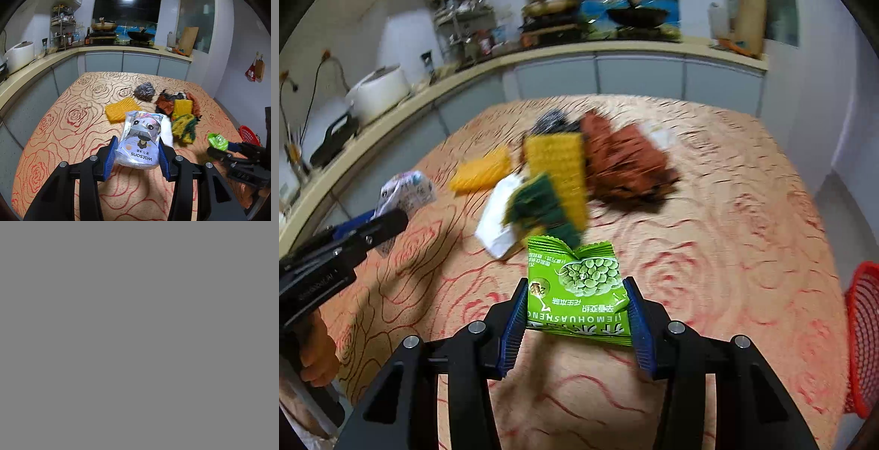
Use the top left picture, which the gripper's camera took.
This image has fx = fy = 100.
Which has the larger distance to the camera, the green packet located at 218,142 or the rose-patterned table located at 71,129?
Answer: rose-patterned table
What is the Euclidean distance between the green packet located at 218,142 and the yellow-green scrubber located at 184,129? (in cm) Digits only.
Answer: 7.5
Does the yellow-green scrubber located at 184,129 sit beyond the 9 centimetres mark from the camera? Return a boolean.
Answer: true
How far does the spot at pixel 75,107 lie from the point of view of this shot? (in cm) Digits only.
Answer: 25.8
